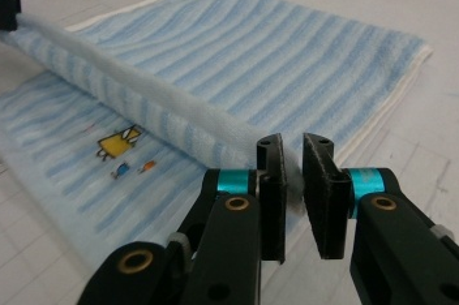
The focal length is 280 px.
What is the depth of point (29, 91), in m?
0.230
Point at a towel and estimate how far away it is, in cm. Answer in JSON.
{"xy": [202, 72], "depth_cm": 23.6}
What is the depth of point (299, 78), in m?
0.227
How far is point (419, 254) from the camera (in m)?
0.051
